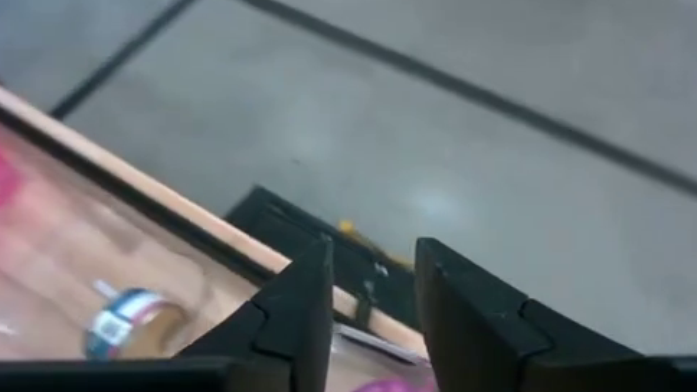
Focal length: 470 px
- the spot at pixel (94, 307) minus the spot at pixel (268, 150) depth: -4 feet
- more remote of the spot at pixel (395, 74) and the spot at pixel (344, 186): the spot at pixel (395, 74)
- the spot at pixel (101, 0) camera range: 6 feet
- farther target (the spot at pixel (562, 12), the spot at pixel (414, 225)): the spot at pixel (562, 12)
